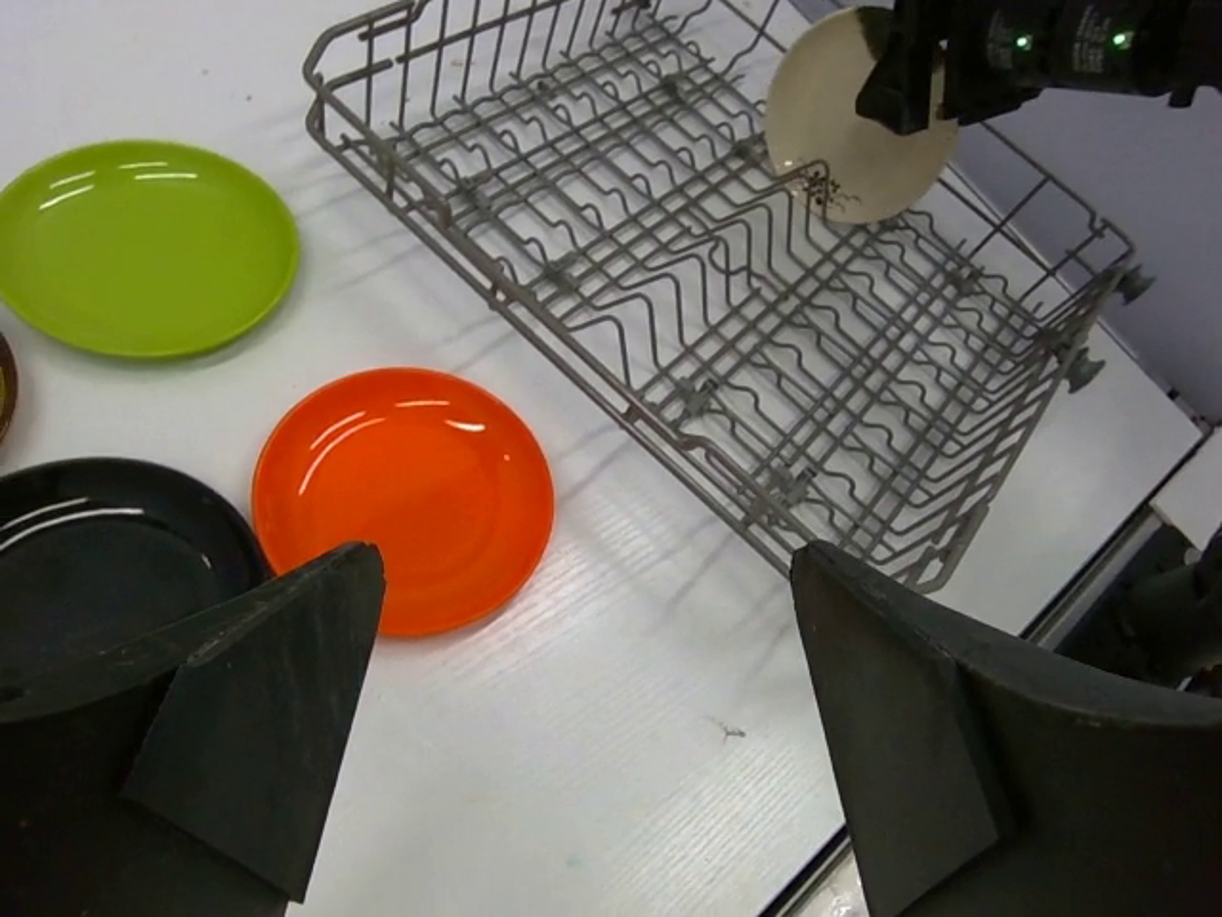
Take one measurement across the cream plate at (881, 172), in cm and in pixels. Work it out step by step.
Actual size ≈ 14.7 cm
Edges: (792, 46), (922, 194)
Size in pixels = √((922 − 792)² + (194 − 46)²) = 197 px
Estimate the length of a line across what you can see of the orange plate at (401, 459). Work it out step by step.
Actual size ≈ 15.0 cm
Edges: (280, 423), (533, 570)
Size in pixels = √((533 − 280)² + (570 − 423)²) = 293 px
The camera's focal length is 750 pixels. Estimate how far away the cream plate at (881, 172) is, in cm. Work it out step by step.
Distance from the camera = focal length × actual size ÷ size in pixels = 750 × 14.7 ÷ 197 = 56.0 cm
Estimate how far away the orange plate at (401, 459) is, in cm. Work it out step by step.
Distance from the camera = focal length × actual size ÷ size in pixels = 750 × 15.0 ÷ 293 = 38.4 cm
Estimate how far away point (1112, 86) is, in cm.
37.8
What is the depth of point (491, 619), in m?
0.385
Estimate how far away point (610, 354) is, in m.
0.483
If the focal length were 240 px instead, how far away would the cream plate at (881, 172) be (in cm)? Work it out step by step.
Distance from the camera = focal length × actual size ÷ size in pixels = 240 × 14.7 ÷ 197 = 17.9 cm
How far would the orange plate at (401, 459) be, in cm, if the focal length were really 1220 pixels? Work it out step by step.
Distance from the camera = focal length × actual size ÷ size in pixels = 1220 × 15.0 ÷ 293 = 62.5 cm
